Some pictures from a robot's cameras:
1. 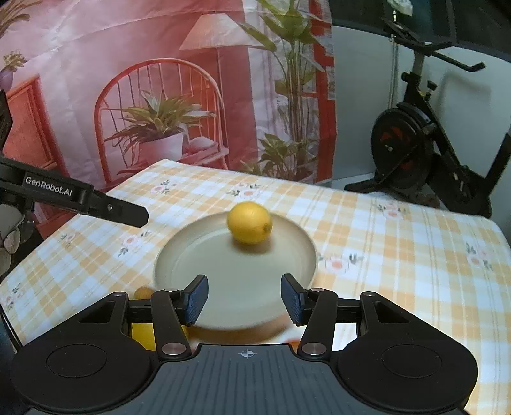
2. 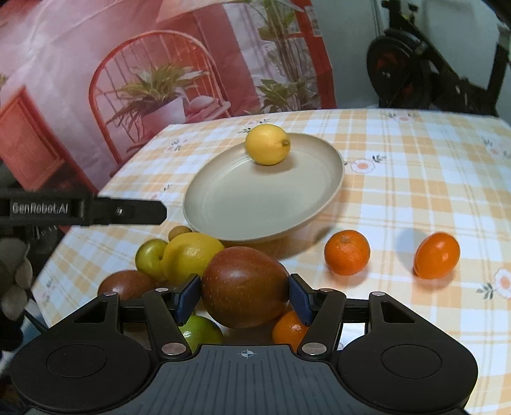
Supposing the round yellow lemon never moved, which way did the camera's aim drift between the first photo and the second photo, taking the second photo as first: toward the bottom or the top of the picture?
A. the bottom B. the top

B. the top

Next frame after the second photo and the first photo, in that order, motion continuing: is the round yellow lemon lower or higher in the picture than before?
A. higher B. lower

B. lower

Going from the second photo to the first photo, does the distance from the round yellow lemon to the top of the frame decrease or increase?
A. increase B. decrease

A. increase

